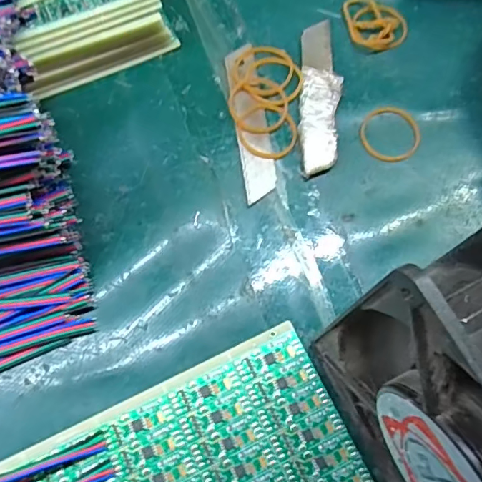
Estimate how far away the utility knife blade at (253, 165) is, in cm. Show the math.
Edges: (238, 49), (263, 197)
Real size ≈ 8.3 cm
Size in pixels = √((263 − 238)² + (197 − 49)²) = 150 px
Focal length ≈ 480 px
Depth = focal length × real size ÷ size in pixels = 480 × 8.3 ÷ 150 = 26.6 cm
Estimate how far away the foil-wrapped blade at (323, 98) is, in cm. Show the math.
Edges: (323, 20), (320, 173)
Real size ≈ 8.5 cm
Size in pixels = √((323 − 320)² + (173 − 20)²) = 153 px
Depth = focal length × real size ÷ size in pixels = 480 × 8.5 ÷ 153 = 26.7 cm
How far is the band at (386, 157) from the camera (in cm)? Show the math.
Edges: (359, 134), (420, 134)
Real size ≈ 3.4 cm
Size in pixels = 420 − 359 = 61 px
Depth = focal length × real size ÷ size in pixels = 480 × 3.4 ÷ 61 = 26.8 cm
